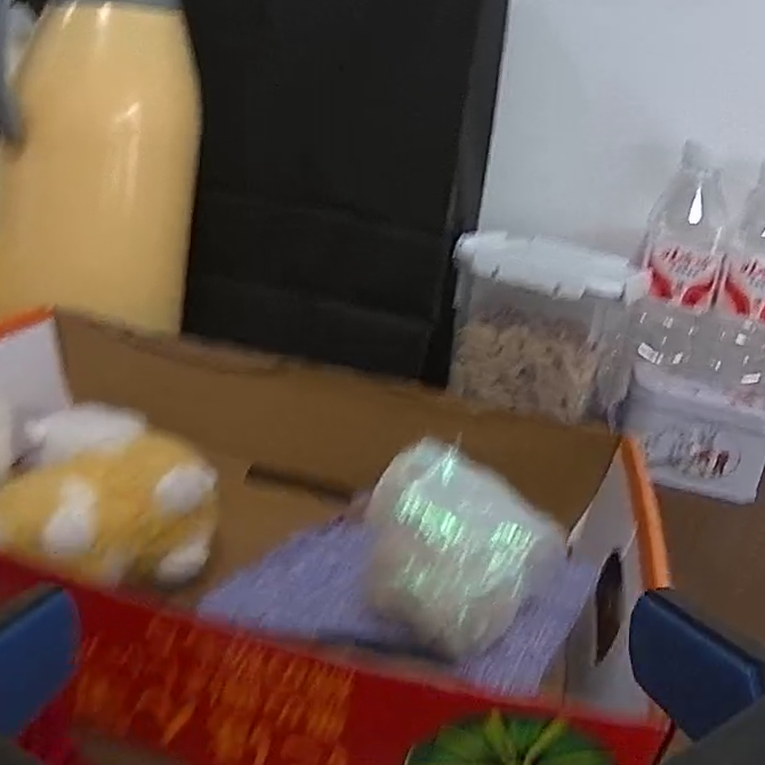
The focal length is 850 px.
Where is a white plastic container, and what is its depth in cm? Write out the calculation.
Location: (536, 303)
Opposite edges: (457, 306), (616, 344)
Span in the image = √((616 − 457)² + (344 − 306)²) = 163 px
Real span ≈ 10.9 cm
Depth = focal length × real span ÷ span in the image = 850 × 10.9 ÷ 163 = 56.8 cm
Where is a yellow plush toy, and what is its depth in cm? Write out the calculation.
Location: (117, 504)
Opposite edges: (35, 465), (208, 551)
Span in the image = √((208 − 35)² + (551 − 465)²) = 193 px
Real span ≈ 7.7 cm
Depth = focal length × real span ÷ span in the image = 850 × 7.7 ÷ 193 = 33.9 cm
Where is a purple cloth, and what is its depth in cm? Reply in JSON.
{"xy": [307, 592], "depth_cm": 31.2}
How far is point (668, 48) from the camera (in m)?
0.584
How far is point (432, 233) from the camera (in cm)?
56.9
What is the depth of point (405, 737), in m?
0.217
